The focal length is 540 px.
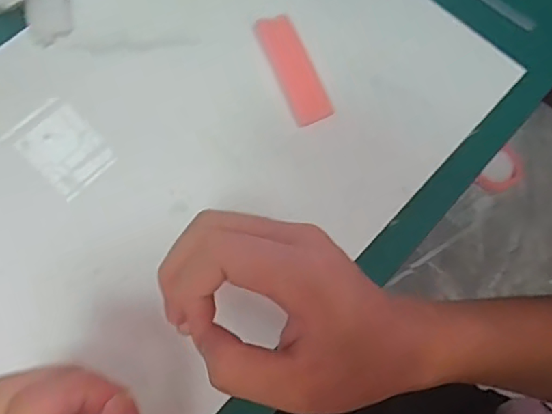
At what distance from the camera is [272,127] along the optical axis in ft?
1.272

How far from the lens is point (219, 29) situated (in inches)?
15.92

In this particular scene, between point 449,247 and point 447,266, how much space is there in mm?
41

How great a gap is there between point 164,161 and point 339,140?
0.412 feet

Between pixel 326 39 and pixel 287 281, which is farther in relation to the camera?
pixel 326 39

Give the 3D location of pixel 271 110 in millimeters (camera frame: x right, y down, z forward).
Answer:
(-3, -71, 391)

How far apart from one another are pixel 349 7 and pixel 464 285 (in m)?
0.855

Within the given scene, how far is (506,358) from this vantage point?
288mm

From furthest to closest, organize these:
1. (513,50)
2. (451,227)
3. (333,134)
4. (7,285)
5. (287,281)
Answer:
(451,227) → (513,50) → (333,134) → (7,285) → (287,281)

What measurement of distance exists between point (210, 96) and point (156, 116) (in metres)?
0.042

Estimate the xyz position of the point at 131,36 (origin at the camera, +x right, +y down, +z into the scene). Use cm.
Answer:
(-11.2, -13.1, 40.4)

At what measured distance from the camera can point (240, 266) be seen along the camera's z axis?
21.1 cm

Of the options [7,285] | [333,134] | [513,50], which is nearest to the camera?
[7,285]

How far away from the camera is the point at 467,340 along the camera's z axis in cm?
28.0

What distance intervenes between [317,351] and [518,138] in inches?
44.97

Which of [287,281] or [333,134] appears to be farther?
[333,134]

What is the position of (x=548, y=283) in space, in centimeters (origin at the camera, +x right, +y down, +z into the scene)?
(56.5, 15.8, 113.2)

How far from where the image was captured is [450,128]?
15.58 inches

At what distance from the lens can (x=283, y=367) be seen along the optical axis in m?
0.224

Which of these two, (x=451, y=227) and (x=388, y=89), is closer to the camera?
(x=388, y=89)

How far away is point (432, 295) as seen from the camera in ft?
3.752

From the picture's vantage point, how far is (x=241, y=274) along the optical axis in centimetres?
21.1

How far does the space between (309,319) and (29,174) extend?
0.817 ft
